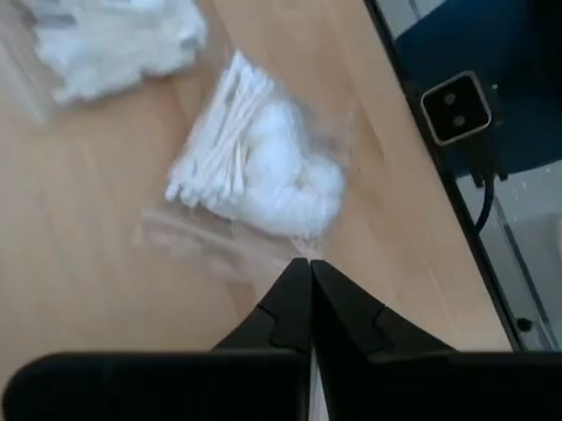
i need the depth for the surface at x=105, y=328
Give it in inches. Tell me briefly.
Relative to the camera, the surface at x=105, y=328 sits at a depth of 5.7 inches.
From the camera's viewpoint, is the surface at x=329, y=88 closer in than the surface at x=61, y=195?
no
What is the distance between the surface at x=135, y=329 and the surface at x=329, y=88, measured point to point (inches)? Tell me briefly.
The distance from the surface at x=135, y=329 to the surface at x=329, y=88 is 7.6 inches.
distance from camera to the surface at x=422, y=123 (inches)? Tell me briefly.
Measured from the camera, the surface at x=422, y=123 is 11.9 inches away.
Is the surface at x=329, y=60 further back in the scene than the surface at x=135, y=329?
yes
Need depth of the surface at x=61, y=42 from the camera. Give it in inches. Tell me briefly.
The range from the camera to the surface at x=61, y=42 is 5.9 inches.
How far would I have to move to get from the surface at x=61, y=42 to the surface at x=61, y=195 in a straight line (inches)? Tell me briefly.
Measured in 3D, the distance from the surface at x=61, y=42 to the surface at x=61, y=195 is 2.4 inches.
